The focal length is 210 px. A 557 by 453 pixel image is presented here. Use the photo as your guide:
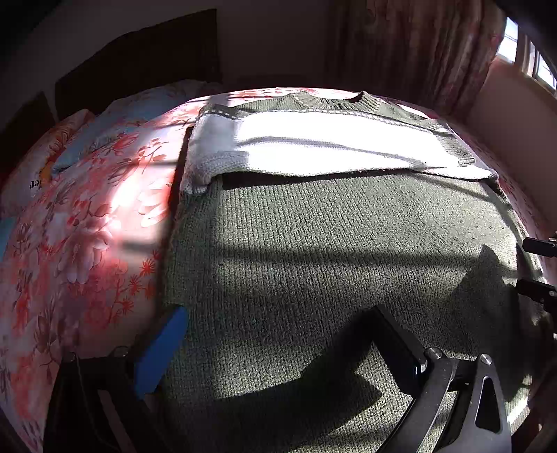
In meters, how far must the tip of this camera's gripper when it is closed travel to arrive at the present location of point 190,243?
0.067

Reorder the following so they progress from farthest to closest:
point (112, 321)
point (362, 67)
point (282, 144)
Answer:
point (362, 67)
point (282, 144)
point (112, 321)

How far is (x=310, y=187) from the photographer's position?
0.543 ft

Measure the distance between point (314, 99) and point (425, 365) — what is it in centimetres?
35.0

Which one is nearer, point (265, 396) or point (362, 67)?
point (265, 396)

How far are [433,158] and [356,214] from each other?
14.8cm

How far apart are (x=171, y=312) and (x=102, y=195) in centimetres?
18.8

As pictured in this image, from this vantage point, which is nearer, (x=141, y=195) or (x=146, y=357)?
(x=146, y=357)

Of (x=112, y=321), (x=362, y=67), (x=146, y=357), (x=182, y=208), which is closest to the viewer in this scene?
(x=146, y=357)

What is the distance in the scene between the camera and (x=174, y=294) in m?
0.114

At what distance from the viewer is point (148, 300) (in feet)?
0.397

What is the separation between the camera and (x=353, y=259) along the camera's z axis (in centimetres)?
12.9

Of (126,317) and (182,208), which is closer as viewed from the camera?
(126,317)

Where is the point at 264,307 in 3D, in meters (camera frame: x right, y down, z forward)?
(-0.007, 0.035, 0.113)

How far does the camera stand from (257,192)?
0.532 feet

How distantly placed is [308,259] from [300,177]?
7.8 centimetres

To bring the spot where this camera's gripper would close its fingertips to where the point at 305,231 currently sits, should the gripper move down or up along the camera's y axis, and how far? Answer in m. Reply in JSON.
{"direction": "up", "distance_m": 0.042}

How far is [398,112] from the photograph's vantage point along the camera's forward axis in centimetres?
27.7

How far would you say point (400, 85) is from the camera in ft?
1.879

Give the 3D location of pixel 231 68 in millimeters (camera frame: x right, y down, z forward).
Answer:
(-324, -1247, 1141)

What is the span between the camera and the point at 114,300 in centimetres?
11.8

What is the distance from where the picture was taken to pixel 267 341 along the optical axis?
0.103 m

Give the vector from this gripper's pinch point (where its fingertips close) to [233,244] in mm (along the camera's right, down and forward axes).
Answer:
(-27, -34, 5)

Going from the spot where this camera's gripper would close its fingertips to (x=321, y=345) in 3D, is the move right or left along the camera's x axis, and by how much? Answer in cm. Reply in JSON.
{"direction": "right", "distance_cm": 2.4}

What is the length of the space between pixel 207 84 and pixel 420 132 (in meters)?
1.336

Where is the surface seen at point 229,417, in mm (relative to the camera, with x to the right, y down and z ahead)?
(-24, 89, 80)

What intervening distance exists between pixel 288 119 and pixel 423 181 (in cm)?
15.5
